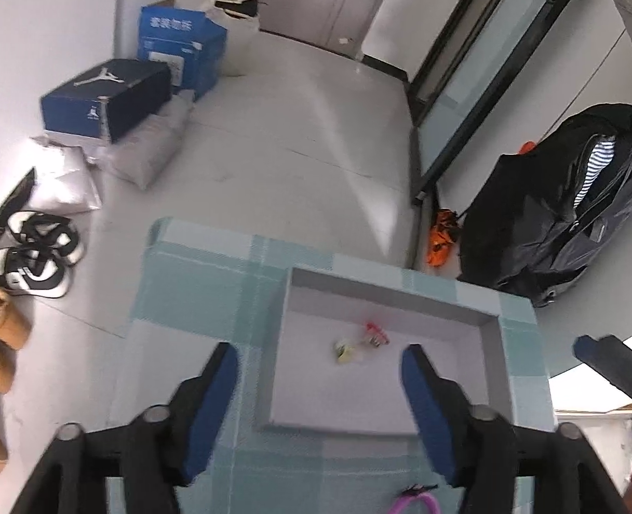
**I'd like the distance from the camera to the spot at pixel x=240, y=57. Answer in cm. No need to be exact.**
Around 120 cm

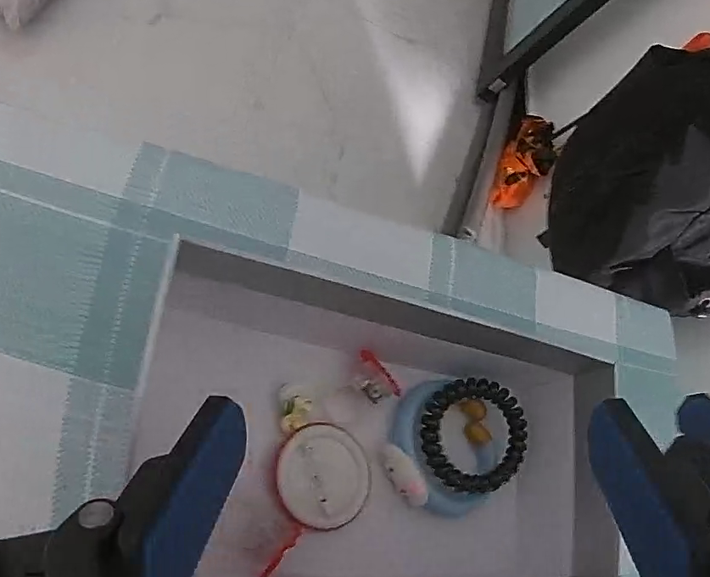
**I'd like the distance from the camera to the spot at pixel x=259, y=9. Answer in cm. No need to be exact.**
Around 84 cm

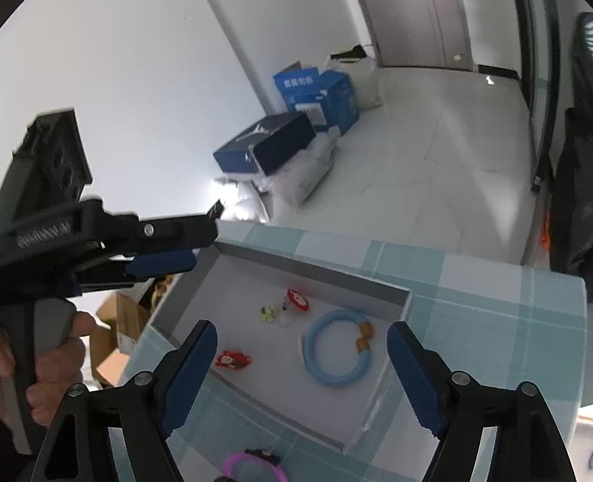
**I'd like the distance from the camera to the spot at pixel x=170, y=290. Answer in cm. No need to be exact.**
Around 21 cm

